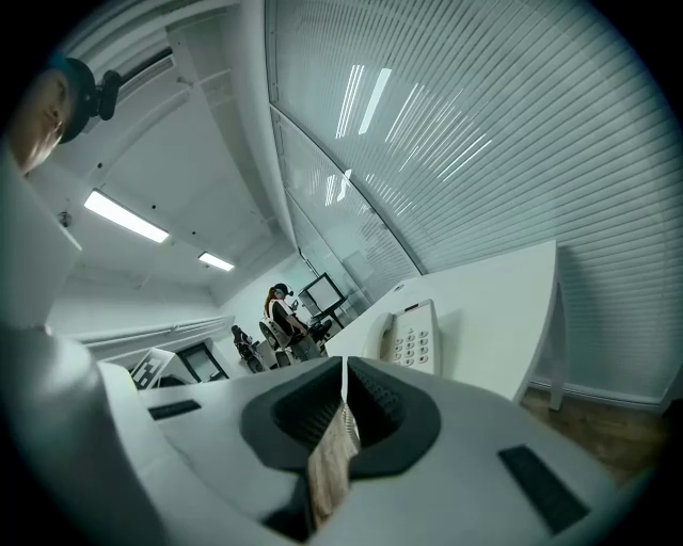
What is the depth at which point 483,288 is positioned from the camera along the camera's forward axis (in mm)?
351

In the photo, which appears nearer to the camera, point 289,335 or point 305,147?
point 305,147

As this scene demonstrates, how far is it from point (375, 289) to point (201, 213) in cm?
325.1

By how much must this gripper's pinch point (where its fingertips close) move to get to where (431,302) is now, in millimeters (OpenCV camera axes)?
(216, 17, 241)

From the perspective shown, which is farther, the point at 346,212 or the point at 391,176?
the point at 346,212

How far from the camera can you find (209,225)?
8.652 feet

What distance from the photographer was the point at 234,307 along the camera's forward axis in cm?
395.4

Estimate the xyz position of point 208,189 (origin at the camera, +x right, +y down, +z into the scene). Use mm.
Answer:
(-2239, -1395, 2048)

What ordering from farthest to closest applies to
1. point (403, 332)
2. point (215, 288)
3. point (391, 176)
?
point (215, 288) > point (391, 176) > point (403, 332)

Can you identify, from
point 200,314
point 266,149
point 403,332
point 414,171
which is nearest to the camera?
point 403,332

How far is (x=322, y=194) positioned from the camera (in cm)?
122.6

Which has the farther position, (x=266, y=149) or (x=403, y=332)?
(x=266, y=149)

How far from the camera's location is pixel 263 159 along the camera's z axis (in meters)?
1.812

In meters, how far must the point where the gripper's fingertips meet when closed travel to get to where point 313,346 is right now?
1.929

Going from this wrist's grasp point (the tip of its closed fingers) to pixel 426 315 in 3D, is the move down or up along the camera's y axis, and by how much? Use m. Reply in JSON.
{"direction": "down", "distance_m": 0.042}

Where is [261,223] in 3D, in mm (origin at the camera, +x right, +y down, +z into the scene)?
(-2070, -1264, 3780)

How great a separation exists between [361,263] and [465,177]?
3.624ft

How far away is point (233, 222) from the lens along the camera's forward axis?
3.058 m

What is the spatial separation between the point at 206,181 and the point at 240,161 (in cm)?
64.5

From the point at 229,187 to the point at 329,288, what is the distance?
2.536 metres

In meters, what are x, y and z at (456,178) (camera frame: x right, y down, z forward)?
(0.362, -0.301, 0.408)

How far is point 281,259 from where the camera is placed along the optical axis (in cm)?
438.6

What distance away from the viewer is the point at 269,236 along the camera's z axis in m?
4.438

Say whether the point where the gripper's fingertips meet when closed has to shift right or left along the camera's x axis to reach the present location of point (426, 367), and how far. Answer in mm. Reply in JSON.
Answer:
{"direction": "right", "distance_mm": 150}

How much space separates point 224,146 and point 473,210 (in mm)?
2972

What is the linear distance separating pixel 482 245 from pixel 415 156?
39.7 cm

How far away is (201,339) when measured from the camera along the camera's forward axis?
110.32 inches
